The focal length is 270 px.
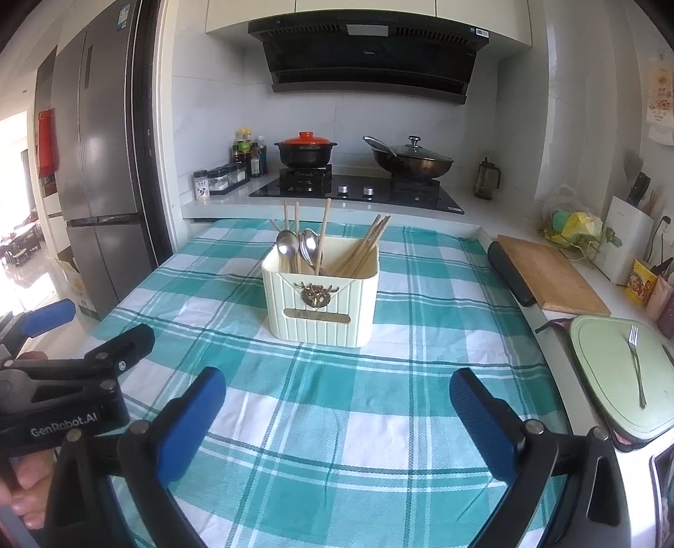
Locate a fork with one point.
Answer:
[636, 365]

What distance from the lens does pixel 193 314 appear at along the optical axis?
0.452m

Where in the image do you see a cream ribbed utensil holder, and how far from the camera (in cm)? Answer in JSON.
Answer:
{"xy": [322, 304], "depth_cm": 36.3}

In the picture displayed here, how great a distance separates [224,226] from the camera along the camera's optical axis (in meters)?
0.816

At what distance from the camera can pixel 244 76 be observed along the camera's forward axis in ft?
3.514

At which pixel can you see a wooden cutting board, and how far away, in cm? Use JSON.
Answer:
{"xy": [548, 273], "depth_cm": 46.9}

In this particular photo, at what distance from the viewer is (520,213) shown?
83.8cm

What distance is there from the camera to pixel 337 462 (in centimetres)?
24.7

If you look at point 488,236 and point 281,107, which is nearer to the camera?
point 488,236

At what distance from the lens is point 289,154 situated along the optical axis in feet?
3.166

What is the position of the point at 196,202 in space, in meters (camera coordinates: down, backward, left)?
(-0.272, -0.892, 0.517)

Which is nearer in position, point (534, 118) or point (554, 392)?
point (554, 392)

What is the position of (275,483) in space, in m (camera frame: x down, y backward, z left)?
(0.219, -0.220, 0.065)

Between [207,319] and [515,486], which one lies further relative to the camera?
[207,319]

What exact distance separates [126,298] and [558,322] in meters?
0.859

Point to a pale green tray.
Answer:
(607, 379)

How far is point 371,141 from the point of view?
708 millimetres

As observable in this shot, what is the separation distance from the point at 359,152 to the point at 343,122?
0.171 m

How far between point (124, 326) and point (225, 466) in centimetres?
35.6

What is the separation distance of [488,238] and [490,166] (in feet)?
1.872

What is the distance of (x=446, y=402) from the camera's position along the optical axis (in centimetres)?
31.5

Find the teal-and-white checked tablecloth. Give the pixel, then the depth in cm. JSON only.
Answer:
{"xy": [340, 401], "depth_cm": 32.0}
